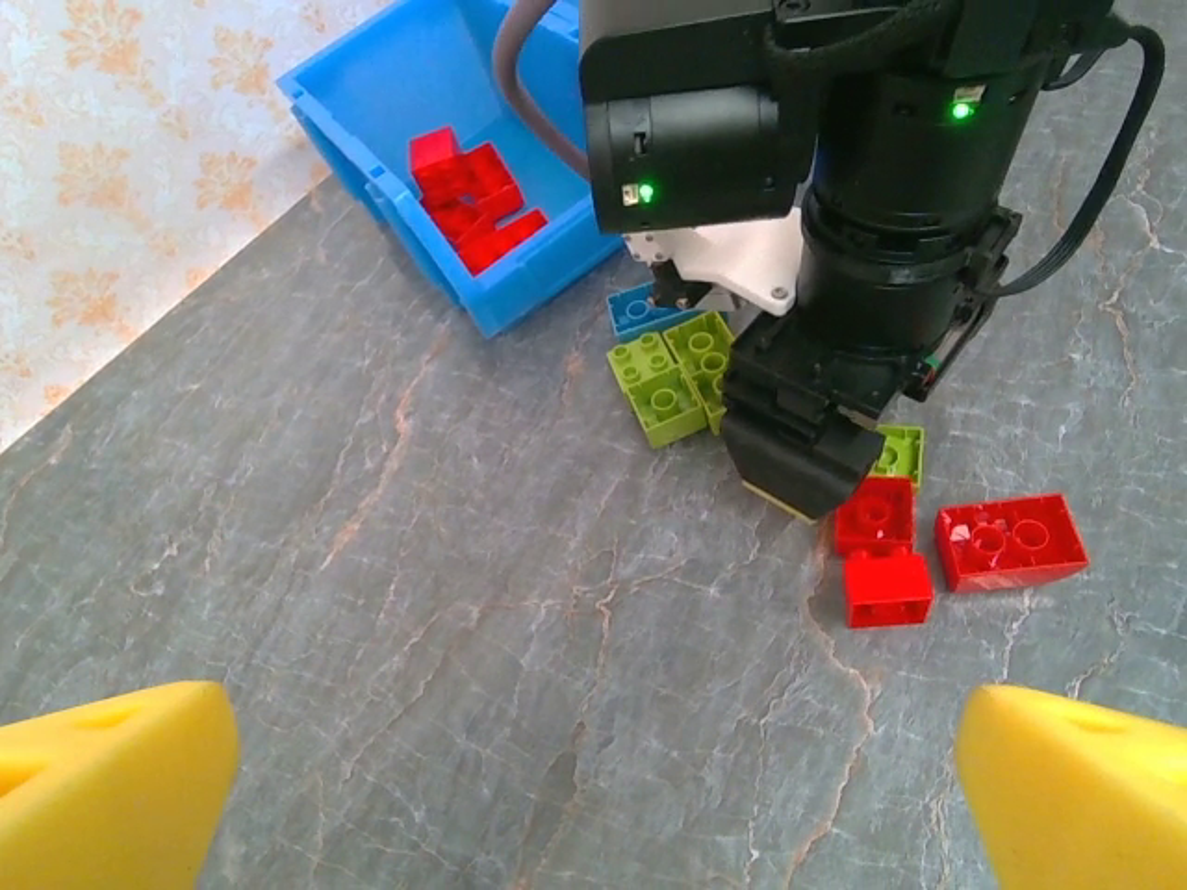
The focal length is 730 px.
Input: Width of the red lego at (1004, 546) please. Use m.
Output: The red lego at (1004, 546) is approximately 0.035 metres in width.
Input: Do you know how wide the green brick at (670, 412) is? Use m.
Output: The estimated width of the green brick at (670, 412) is 0.031 metres.
